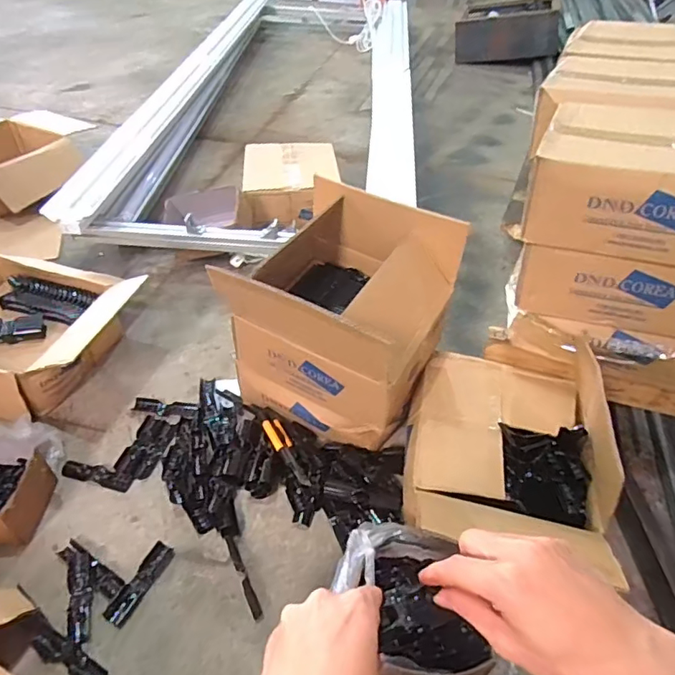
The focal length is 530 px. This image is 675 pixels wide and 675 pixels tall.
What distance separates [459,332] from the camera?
125.5 cm

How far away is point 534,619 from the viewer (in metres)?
0.333

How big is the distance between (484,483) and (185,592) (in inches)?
19.33

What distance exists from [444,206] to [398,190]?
51.9cm

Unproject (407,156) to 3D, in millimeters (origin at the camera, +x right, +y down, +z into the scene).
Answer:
(194, -502, 1477)

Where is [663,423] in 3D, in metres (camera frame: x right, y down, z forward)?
(0.639, 0.168, 1.042)

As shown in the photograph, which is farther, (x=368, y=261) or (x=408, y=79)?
(x=408, y=79)

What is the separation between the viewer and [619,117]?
2.921ft

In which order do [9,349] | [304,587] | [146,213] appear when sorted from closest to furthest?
[304,587]
[9,349]
[146,213]

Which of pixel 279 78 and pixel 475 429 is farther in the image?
pixel 279 78

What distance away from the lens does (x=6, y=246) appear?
1.497 meters

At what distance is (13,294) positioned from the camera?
47.16 inches

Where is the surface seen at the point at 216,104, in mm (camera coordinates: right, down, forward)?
(-510, -985, 2246)

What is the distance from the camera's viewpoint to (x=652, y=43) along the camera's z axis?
3.820 ft

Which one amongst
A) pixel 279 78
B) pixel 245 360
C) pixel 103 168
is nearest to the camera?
pixel 245 360

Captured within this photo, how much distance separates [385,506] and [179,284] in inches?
32.09

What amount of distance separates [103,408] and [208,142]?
1258 millimetres

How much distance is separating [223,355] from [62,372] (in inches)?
12.87

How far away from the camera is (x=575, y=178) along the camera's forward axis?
2.408 feet

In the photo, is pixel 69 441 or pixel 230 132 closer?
pixel 69 441

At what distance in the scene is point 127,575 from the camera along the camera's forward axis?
2.718 ft

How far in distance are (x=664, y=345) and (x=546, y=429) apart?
22.9 centimetres

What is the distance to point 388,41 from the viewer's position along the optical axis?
2356 mm
